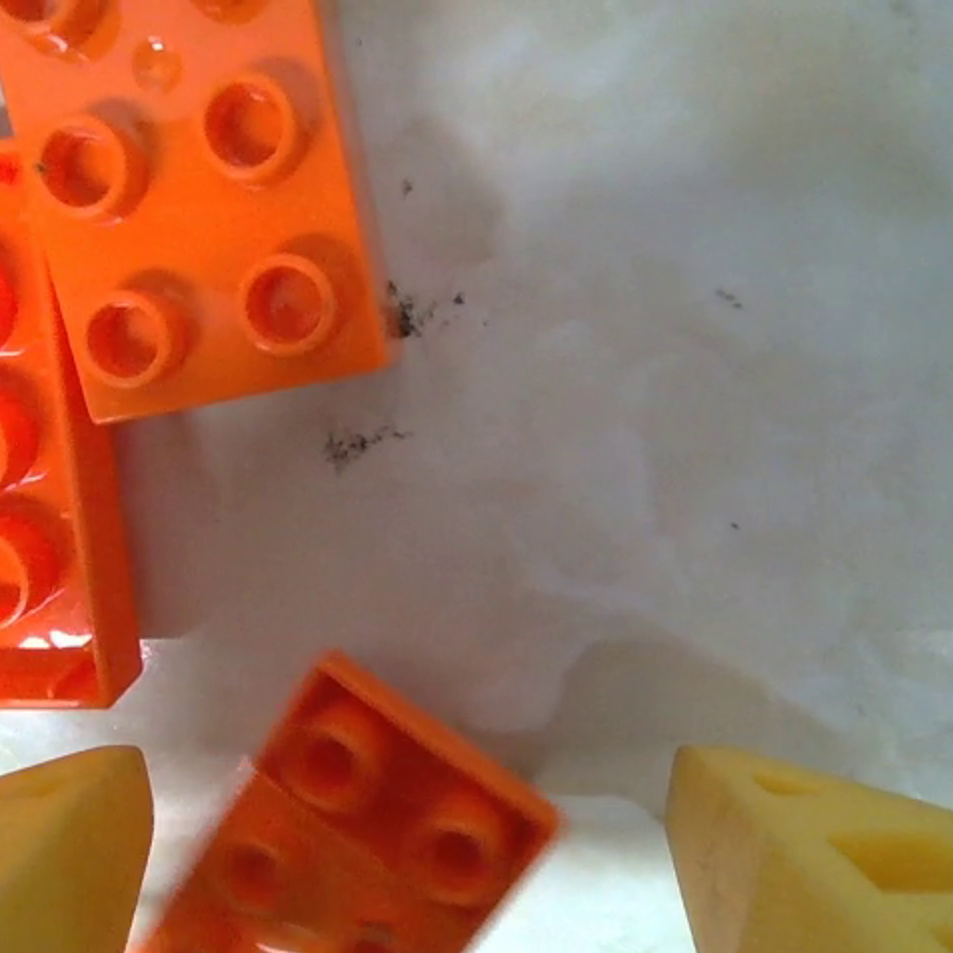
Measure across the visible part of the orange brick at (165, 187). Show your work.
Real size ≈ 3.2 cm
Endpoints: (34, 215), (349, 150)
Size in the image = √((349 − 34)² + (215 − 150)²) = 322 px
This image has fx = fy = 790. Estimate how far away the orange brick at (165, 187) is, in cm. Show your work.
Depth = focal length × real size / size in the image = 790 × 3.2 / 322 = 7.9 cm
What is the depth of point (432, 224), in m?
0.091
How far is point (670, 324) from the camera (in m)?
0.091
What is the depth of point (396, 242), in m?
0.092
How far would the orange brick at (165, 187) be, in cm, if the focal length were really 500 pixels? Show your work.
Depth = focal length × real size / size in the image = 500 × 3.2 / 322 = 5.0 cm
